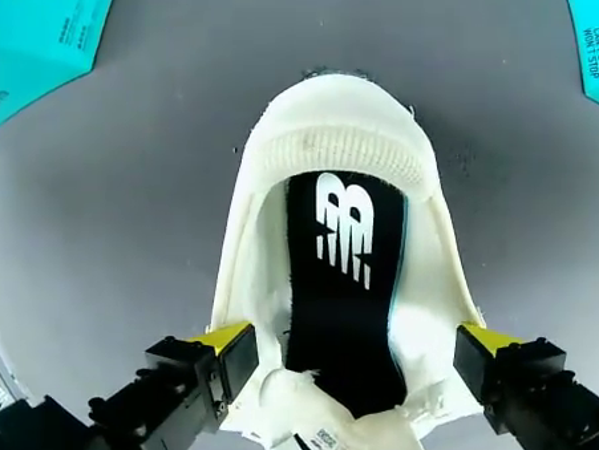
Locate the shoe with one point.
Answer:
(336, 158)

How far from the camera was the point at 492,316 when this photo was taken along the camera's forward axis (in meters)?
0.184

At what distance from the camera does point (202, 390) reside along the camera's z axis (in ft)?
0.217

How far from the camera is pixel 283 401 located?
111 mm

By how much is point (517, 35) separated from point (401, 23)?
0.329ft

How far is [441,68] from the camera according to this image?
5.63 inches

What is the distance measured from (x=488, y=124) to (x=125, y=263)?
0.286 meters

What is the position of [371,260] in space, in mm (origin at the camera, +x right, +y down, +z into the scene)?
(35, 18, 133)

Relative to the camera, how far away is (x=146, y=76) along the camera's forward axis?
156 mm

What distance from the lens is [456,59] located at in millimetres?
140

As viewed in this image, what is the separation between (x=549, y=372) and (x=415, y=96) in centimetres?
16.2

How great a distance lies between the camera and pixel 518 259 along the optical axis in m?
0.171

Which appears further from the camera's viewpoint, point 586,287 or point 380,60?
point 586,287

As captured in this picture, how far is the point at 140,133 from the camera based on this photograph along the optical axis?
0.544ft

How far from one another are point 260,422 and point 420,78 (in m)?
0.212

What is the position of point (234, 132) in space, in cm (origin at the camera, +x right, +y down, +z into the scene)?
(-4.2, -5.6, 16.3)

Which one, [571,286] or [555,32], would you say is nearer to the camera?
[555,32]

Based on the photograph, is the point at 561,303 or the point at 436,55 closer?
the point at 436,55
